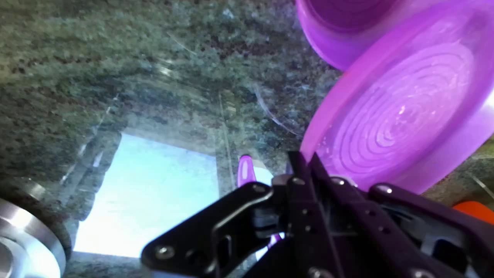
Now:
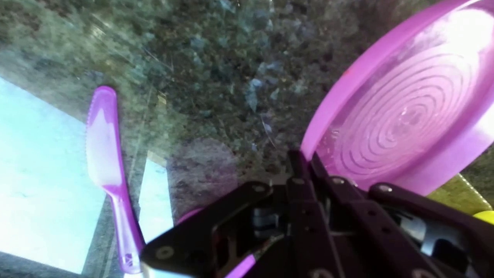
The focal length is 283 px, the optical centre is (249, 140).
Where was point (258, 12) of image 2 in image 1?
[327, 83]
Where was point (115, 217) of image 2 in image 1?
hidden
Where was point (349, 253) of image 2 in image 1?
on the gripper
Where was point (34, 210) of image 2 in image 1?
hidden
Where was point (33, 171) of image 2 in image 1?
hidden
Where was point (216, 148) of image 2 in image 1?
hidden
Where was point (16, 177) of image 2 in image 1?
hidden
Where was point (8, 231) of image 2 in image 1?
hidden
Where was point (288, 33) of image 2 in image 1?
hidden
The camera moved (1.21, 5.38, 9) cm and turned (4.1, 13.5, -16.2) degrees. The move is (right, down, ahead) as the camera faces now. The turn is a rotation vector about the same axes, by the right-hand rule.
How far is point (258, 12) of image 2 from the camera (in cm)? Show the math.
In image 1: (327, 83)
Lens distortion: small
With the camera's turn undone = (327, 83) rotated by (-4.1, -13.5, 16.2) degrees = (268, 119)
Shift in y = 119 - 12 = 107 px
Pixels from centre = 119 - 140 = -21 px
Depth = (focal length * move down - pixels from centre * move ahead) / shift = (283 * 5.38 - (-21) * 9) / 107 = (1522.54 - (-189)) / 107 = 1711.54 / 107 = 16.0 cm
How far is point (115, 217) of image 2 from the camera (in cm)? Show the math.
In image 1: hidden, so can't triangulate
Depth ~ 21.8 cm
